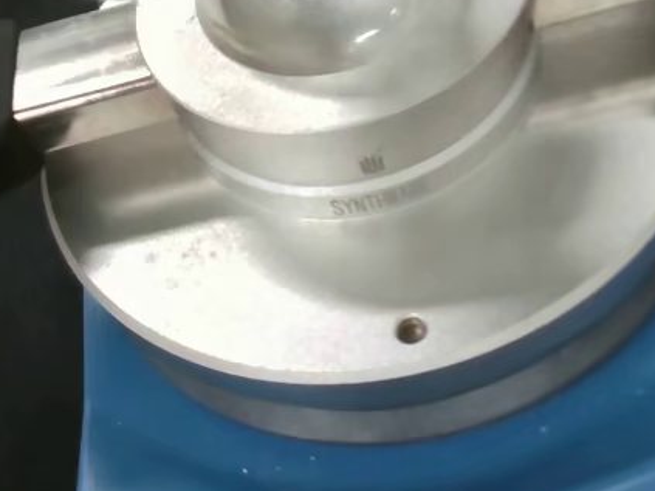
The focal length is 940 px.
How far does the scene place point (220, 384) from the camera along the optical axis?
18.4 cm

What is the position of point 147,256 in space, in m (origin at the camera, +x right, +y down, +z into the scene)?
(-0.035, 0.002, 0.187)

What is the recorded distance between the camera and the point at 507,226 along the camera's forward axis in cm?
17.4

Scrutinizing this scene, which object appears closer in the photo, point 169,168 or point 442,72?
point 442,72

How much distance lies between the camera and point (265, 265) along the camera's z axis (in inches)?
7.12

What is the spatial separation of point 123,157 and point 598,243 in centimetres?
9.9

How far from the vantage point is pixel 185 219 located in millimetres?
190

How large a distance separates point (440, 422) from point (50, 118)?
9.6 centimetres

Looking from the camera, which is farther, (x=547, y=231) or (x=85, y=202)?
(x=85, y=202)

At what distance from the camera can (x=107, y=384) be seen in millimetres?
215

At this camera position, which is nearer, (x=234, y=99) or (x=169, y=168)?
(x=234, y=99)

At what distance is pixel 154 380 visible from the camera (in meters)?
0.212

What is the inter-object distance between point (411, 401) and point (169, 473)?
5.5cm

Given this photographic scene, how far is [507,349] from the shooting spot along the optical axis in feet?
0.541

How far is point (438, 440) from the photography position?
189 mm

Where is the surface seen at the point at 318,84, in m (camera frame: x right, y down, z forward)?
(-0.002, -0.029, 0.166)

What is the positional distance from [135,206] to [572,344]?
91 mm

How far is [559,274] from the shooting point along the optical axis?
166mm

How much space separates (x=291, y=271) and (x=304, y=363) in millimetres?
19

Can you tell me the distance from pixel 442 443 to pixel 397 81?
0.074 metres

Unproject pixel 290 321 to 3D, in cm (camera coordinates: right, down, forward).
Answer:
(-0.7, 1.4, 17.3)
